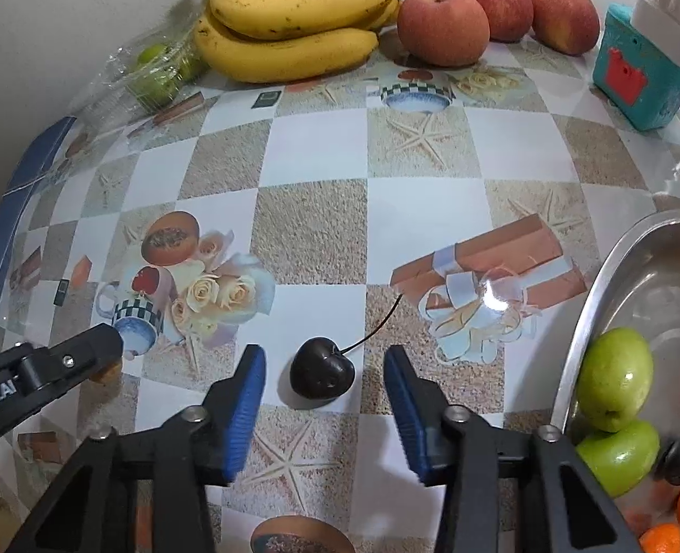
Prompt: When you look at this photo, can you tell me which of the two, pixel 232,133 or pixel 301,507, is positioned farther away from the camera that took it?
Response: pixel 232,133

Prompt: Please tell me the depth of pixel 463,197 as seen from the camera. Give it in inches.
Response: 6.4

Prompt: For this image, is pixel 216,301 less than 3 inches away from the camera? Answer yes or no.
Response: no

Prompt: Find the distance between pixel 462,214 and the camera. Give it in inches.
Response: 6.3

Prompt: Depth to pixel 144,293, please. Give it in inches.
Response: 7.3

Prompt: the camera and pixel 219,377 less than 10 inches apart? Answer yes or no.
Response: yes

